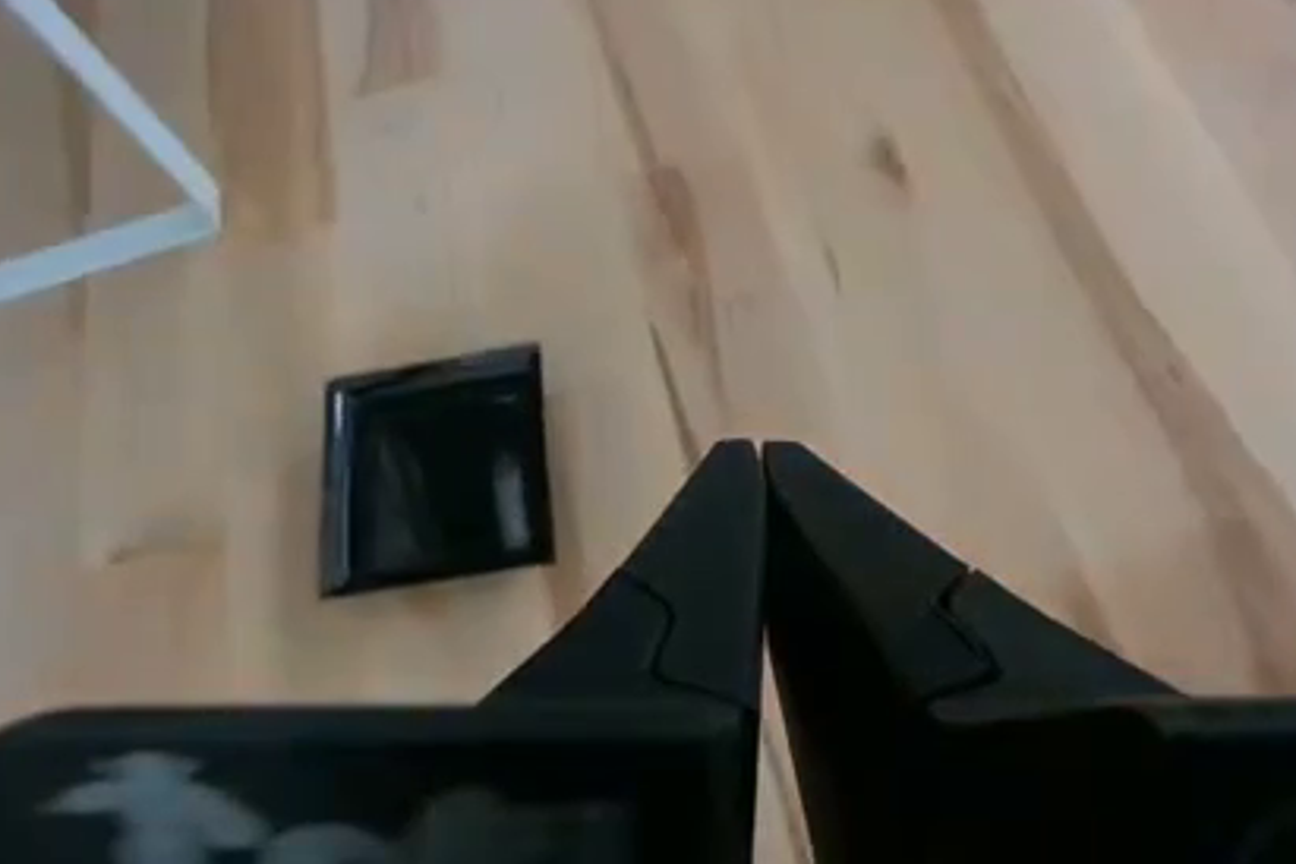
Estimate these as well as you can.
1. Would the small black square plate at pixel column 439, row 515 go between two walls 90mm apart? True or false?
true
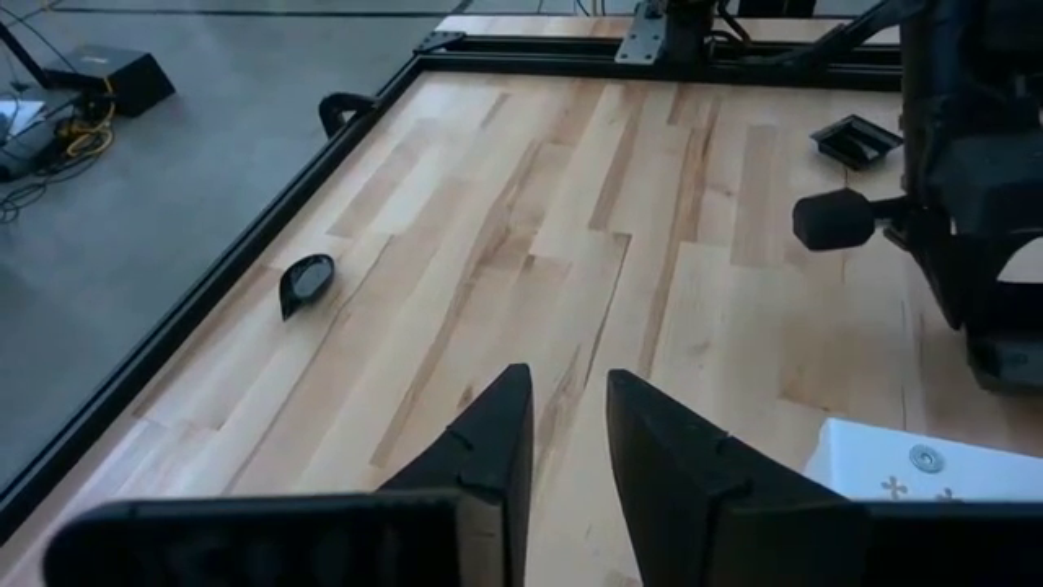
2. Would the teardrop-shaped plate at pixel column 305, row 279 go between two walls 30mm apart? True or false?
false
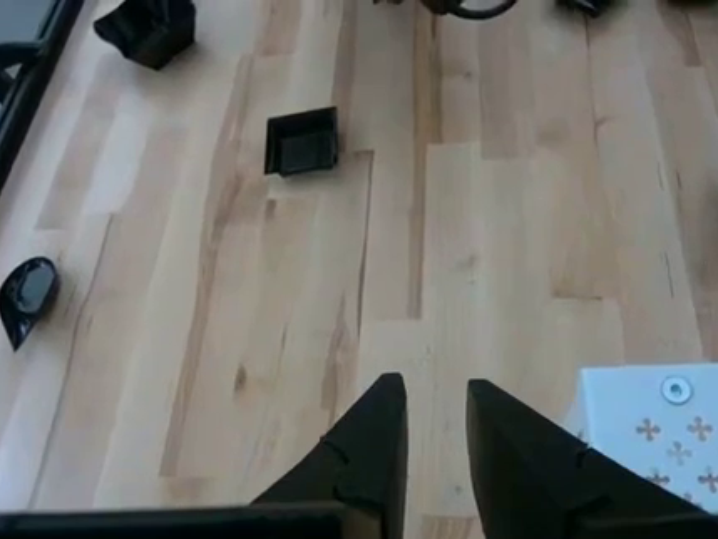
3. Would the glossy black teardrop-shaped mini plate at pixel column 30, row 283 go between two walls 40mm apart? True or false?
false
